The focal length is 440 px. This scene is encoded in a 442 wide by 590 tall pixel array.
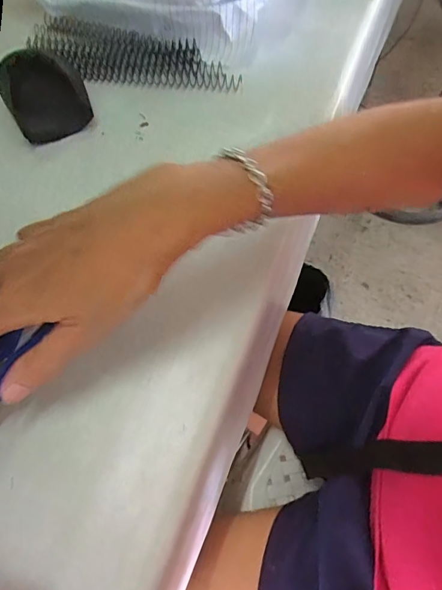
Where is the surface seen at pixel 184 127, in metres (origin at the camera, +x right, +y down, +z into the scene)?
(-0.031, -0.141, 0.372)

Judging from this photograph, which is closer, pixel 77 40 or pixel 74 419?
pixel 74 419

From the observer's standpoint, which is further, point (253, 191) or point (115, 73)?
point (115, 73)

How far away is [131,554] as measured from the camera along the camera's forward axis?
0.786 ft

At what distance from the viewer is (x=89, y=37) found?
1.330ft

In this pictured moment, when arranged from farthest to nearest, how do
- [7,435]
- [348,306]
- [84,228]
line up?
[348,306], [7,435], [84,228]

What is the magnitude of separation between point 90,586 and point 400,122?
317 millimetres

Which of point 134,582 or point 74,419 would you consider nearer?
point 134,582

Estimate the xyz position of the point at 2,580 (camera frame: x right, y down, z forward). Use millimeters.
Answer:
(-113, 148, 228)

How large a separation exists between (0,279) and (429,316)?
45.31 inches

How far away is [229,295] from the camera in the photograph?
0.995 ft

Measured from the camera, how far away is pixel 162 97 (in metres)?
0.384

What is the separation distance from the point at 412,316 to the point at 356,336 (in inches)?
30.71

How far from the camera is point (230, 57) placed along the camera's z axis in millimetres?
396

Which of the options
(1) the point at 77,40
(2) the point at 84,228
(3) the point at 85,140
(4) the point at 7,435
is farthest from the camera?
(1) the point at 77,40

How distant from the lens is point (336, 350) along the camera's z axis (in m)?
0.462

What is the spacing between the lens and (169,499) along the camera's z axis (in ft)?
0.830

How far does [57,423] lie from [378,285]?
3.561ft

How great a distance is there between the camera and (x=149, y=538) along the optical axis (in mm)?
244

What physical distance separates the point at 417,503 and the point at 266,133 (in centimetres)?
31.2

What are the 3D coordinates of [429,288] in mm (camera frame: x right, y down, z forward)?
(560, -19, 1183)

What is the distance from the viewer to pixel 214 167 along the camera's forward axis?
0.228 meters

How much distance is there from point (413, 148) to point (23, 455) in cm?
30.3
